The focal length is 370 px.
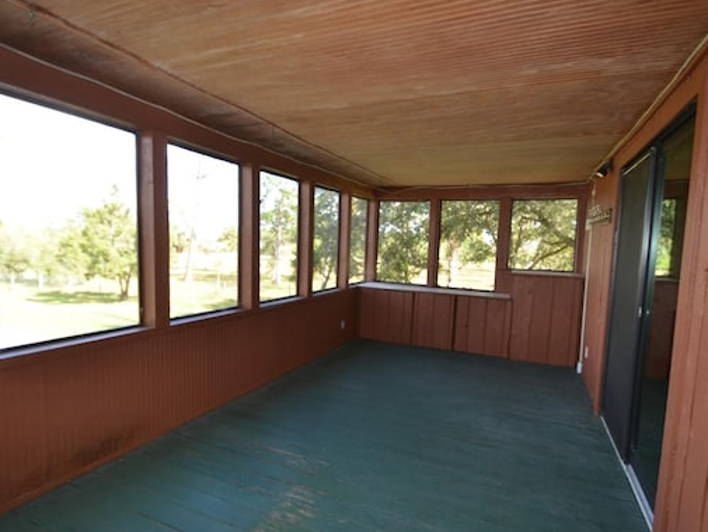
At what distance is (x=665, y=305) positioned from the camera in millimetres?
4284

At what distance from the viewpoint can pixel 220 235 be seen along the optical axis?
3401 millimetres

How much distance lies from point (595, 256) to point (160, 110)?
4455 millimetres

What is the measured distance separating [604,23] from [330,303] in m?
4.17

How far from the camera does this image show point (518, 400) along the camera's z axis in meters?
3.74

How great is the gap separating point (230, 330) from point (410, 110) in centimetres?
246

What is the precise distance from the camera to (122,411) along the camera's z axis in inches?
100

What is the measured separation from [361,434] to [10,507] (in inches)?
84.9

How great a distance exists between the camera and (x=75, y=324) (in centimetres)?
236

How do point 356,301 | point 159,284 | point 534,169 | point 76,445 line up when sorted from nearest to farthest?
point 76,445
point 159,284
point 534,169
point 356,301

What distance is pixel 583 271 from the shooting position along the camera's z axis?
4.99 meters

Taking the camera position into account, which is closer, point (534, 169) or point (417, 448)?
point (417, 448)

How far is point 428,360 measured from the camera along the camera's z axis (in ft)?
16.4

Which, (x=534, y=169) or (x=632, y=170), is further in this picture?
(x=534, y=169)

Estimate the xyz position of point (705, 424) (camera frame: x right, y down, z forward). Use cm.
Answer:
(137, 62, 146)

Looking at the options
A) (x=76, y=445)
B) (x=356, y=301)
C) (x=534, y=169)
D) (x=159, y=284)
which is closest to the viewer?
(x=76, y=445)

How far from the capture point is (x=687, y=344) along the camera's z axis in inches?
65.7

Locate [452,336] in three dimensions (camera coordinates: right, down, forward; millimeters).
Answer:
(1443, 1033, 5461)

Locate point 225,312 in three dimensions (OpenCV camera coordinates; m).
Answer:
(-1.21, 0.44, 3.46)

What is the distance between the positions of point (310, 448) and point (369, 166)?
125 inches

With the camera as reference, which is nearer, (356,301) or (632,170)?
(632,170)

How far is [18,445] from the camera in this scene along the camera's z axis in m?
2.01

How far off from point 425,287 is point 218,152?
3794 millimetres
